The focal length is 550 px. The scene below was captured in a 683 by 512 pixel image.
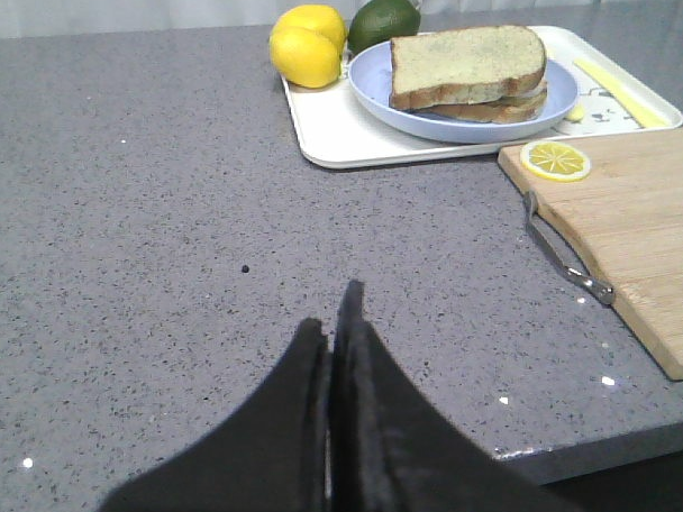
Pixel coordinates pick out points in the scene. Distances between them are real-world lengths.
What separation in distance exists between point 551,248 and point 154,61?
50.3cm

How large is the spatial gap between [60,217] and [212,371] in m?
0.202

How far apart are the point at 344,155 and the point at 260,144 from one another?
0.082 metres

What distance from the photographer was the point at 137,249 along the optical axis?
1.321 feet

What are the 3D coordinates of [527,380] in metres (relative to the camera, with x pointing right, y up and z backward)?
(0.108, -0.072, -0.324)

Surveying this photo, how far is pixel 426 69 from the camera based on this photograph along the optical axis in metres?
0.518

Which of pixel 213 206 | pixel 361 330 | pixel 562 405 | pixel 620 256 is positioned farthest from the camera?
pixel 213 206

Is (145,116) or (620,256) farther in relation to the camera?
(145,116)

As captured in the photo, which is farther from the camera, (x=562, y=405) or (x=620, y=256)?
(x=620, y=256)

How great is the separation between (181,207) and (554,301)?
0.287 meters

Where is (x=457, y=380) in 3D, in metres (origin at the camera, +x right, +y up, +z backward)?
(0.067, -0.072, -0.323)

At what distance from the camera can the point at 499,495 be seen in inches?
2.45

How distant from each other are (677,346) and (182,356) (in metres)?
0.289

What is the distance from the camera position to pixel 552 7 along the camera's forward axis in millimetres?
810

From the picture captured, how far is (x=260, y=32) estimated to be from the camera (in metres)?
0.723

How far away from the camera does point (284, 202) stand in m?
0.446

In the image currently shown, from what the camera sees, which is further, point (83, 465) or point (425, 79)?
point (425, 79)

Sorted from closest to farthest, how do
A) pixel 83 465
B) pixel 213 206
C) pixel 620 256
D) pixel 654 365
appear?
pixel 83 465, pixel 654 365, pixel 620 256, pixel 213 206

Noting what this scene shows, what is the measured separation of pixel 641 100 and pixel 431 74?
0.239 meters

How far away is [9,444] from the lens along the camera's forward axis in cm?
29.0

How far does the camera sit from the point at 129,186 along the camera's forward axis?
1.512ft

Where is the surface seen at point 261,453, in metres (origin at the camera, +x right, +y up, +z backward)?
(-0.010, -0.024, -0.069)

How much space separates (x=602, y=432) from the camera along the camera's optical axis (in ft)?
0.983
